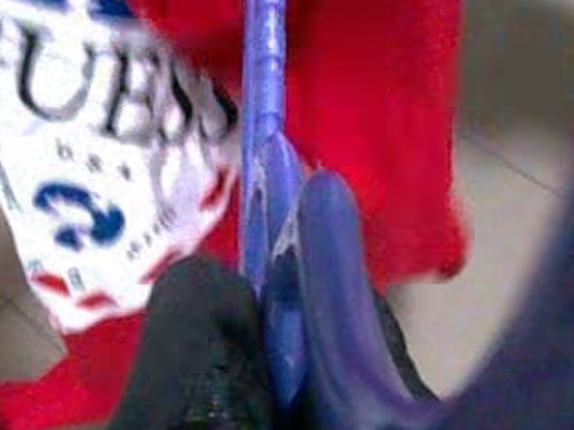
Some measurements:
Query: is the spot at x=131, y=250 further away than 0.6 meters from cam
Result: No.
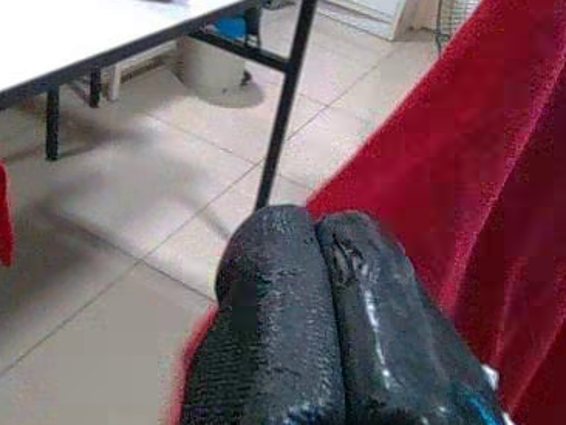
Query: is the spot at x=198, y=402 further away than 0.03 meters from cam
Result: Yes.
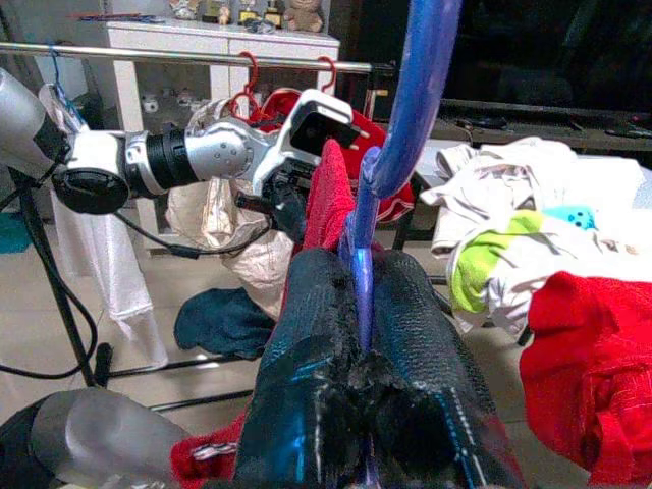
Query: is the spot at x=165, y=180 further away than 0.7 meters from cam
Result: No.
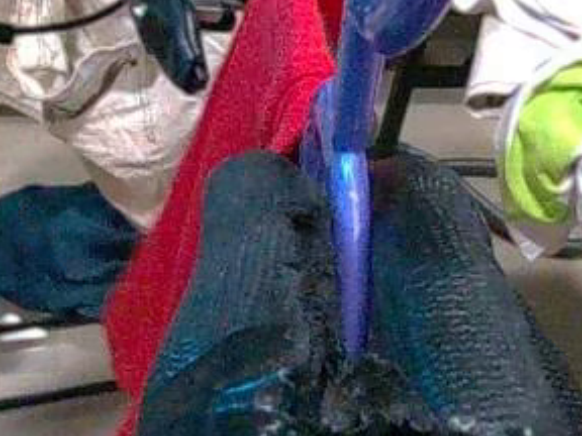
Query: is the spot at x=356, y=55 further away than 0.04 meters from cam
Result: Yes.
